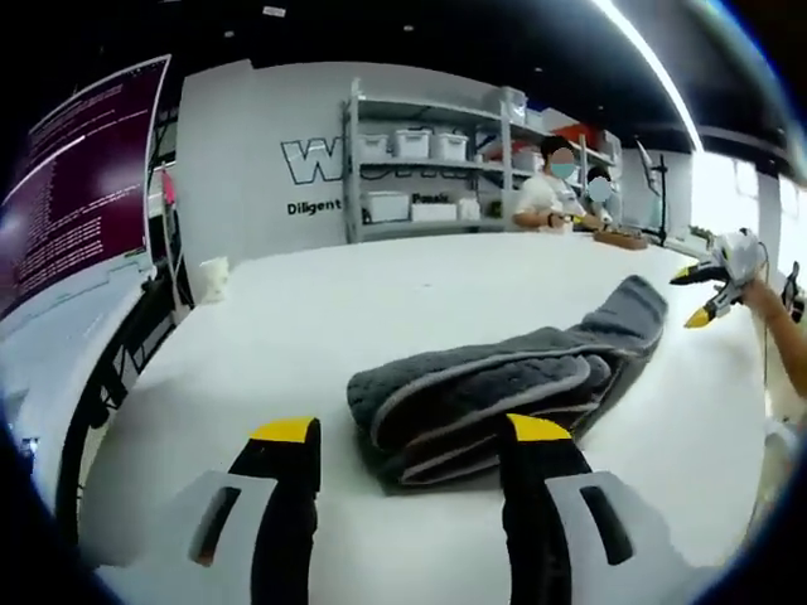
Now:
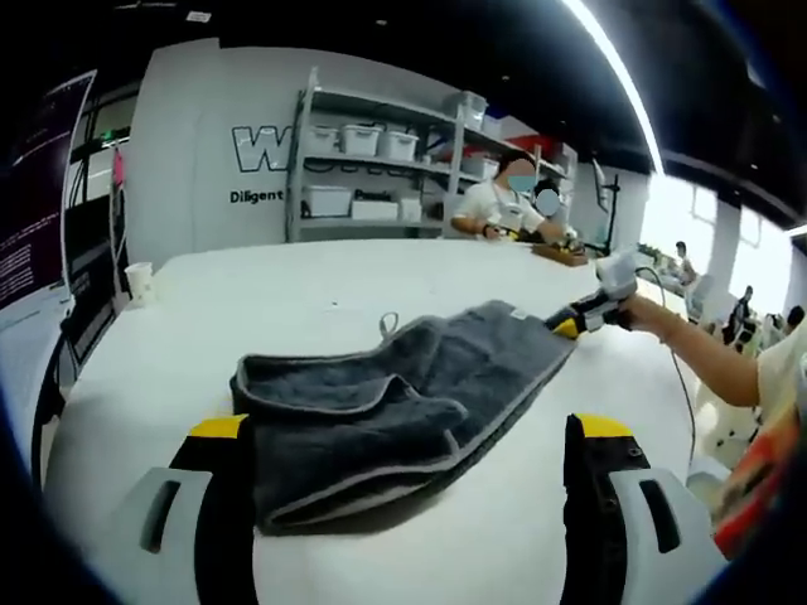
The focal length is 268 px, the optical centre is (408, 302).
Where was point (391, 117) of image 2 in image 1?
[437, 120]
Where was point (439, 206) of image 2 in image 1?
[496, 204]
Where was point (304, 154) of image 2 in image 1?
[359, 161]
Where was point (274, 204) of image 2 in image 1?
[333, 214]
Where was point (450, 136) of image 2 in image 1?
[497, 134]
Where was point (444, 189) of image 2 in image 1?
[499, 187]
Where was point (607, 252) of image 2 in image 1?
[663, 236]
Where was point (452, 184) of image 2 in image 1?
[506, 181]
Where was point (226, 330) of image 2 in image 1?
[320, 314]
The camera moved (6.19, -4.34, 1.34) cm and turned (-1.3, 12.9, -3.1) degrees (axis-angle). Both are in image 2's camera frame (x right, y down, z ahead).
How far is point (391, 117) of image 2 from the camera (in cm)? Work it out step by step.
Same point in image 1: (437, 120)
Lens distortion: too large to triangulate
Estimated depth ~ 232.9 cm
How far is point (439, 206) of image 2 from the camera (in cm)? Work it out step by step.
Same point in image 1: (496, 204)
Lens distortion: too large to triangulate
Estimated depth ~ 320.7 cm
